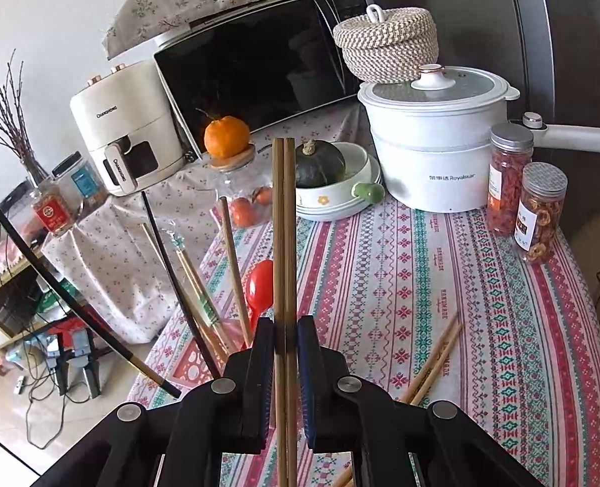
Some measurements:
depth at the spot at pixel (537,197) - 0.26 meters
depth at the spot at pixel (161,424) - 0.06 meters
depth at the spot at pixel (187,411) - 0.06 meters
